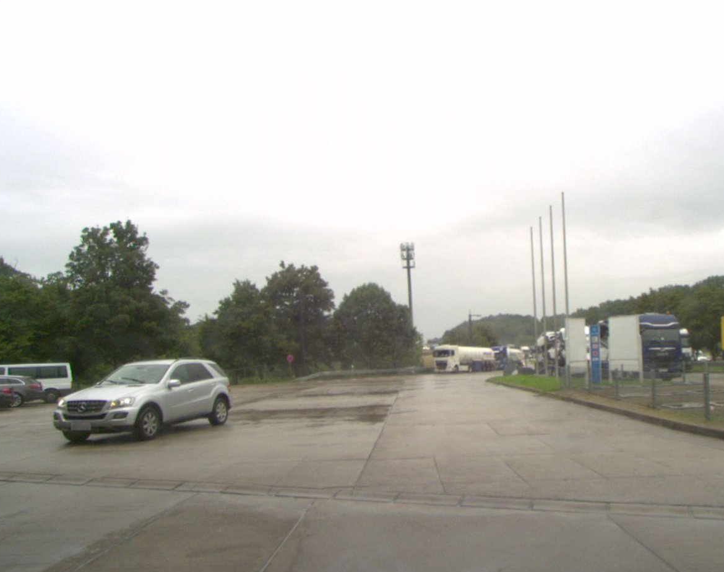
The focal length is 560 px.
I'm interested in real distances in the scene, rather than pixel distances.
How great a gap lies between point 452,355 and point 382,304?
11.0 metres

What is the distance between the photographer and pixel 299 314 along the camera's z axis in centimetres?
6234

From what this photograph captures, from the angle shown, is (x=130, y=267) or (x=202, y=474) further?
(x=130, y=267)

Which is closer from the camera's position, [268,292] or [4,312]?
[4,312]

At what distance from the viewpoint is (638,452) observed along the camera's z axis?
8656mm

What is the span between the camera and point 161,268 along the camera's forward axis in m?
49.0

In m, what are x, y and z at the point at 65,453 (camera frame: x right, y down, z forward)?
(-5.84, 3.37, 11.66)

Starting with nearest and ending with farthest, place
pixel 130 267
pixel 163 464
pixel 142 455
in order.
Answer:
pixel 163 464
pixel 142 455
pixel 130 267

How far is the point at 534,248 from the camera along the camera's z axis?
3604 cm

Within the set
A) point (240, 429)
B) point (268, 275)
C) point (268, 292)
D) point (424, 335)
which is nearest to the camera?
point (240, 429)

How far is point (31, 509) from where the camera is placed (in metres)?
7.19

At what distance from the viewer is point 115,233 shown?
47193 millimetres

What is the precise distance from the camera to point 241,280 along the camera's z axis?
58431mm

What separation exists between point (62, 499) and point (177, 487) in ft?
4.67

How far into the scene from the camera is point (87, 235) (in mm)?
47194

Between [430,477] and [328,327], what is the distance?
53028mm

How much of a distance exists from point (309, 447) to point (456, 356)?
58451 mm

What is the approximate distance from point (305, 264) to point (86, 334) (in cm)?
2509

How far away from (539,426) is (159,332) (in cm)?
3940

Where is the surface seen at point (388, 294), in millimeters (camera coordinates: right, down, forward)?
(3521, 1211, 68294)

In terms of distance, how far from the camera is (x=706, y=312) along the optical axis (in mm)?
60949

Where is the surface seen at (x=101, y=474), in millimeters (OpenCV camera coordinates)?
(-4045, 2986, 9091)

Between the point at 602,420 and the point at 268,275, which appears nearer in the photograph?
the point at 602,420
